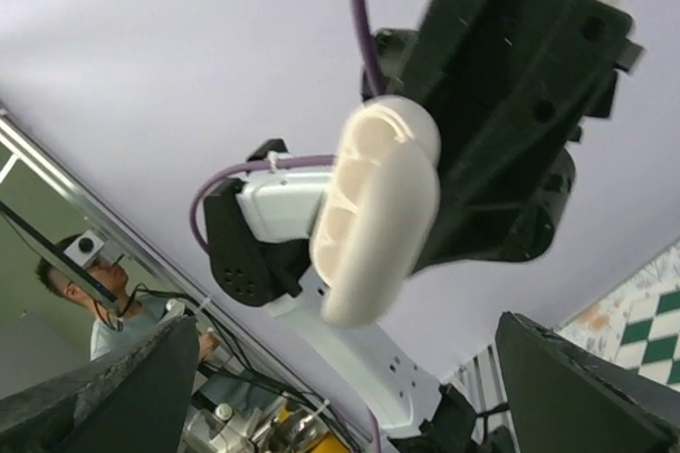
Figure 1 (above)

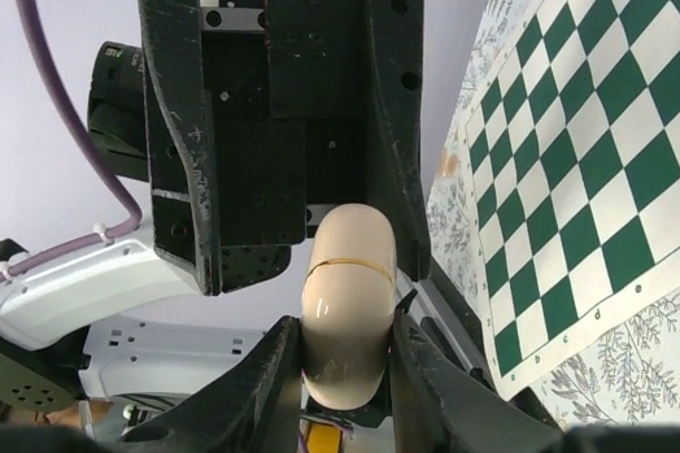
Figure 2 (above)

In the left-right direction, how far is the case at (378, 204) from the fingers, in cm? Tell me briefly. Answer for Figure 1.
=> About 0.8 centimetres to the right.
